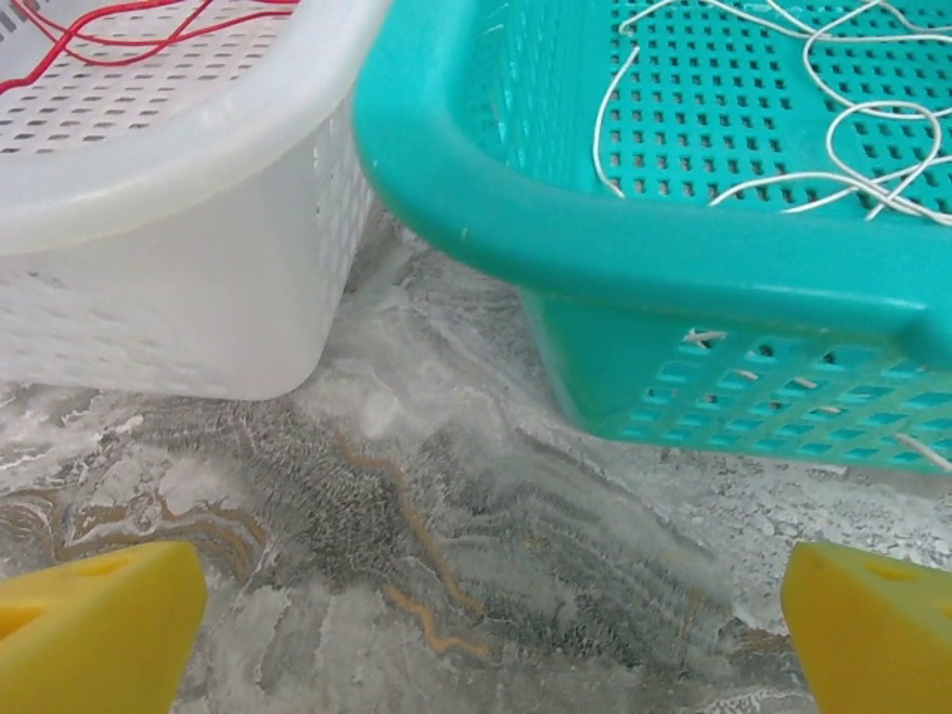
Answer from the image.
how far is the hand from the white basket @ (186,197) at the finger tips
Approximately 6.9 cm
In the tool frame, what's the up-or-down component of the offset to the teal basket @ (805,304) from the tool axis?
Up by 5.2 cm
Is the teal basket @ (805,304) found on the right side of the jaws from the camera's view? Return a boolean.
True
